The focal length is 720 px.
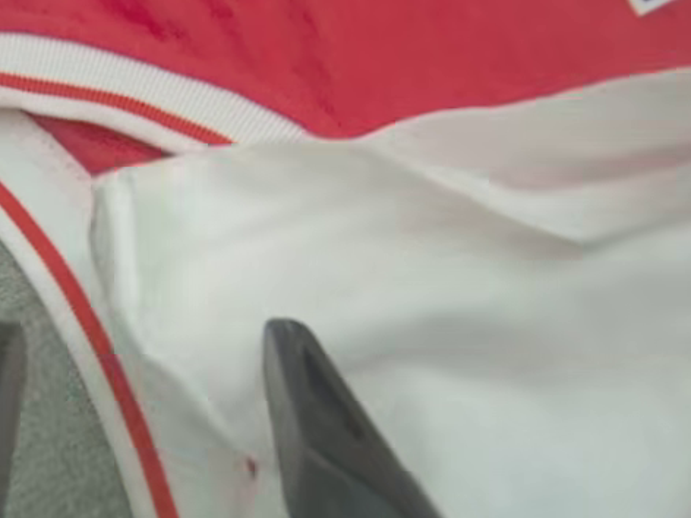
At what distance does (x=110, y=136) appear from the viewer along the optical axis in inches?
5.53

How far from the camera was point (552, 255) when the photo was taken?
0.449ft

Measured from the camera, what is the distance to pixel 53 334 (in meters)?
0.128

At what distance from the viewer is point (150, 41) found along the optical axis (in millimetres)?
148

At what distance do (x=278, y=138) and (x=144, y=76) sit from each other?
0.100 ft

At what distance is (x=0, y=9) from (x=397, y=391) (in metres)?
0.111

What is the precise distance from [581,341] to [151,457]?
7.5 cm

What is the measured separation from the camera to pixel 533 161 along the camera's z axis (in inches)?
5.77

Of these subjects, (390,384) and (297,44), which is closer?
(390,384)

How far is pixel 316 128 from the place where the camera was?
14.6 centimetres

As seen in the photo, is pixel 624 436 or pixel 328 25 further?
pixel 328 25

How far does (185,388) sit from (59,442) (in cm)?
2.6

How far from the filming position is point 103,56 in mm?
142

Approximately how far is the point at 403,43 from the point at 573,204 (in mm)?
46

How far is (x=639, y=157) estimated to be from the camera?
0.148 meters

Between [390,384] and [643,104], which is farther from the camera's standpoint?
[643,104]

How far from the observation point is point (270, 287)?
0.423 feet

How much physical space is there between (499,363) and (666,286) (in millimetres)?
30

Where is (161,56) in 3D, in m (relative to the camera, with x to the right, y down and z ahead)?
(-0.037, -0.043, 0.147)

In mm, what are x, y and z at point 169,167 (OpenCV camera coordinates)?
(-32, -17, 131)

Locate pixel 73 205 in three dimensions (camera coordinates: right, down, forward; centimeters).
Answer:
(-5.3, -1.1, 13.5)
